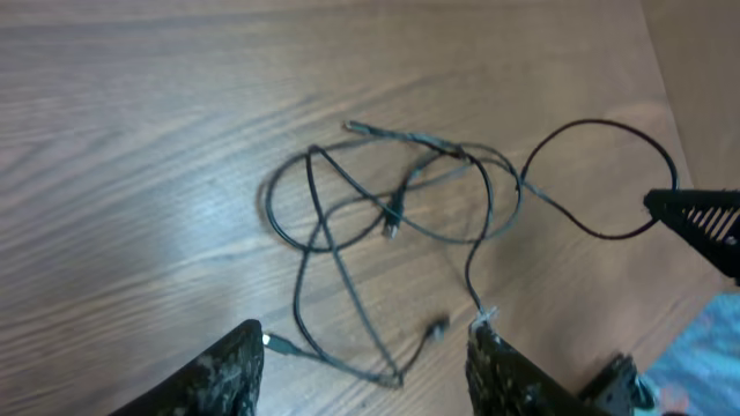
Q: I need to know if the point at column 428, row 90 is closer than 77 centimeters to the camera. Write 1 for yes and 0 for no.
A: 1
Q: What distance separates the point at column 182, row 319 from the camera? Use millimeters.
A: About 316 millimeters.
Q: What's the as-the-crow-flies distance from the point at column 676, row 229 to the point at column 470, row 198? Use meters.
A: About 0.22 meters.
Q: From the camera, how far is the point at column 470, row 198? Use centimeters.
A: About 48 centimeters.
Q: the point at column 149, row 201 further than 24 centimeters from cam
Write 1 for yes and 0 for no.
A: 1
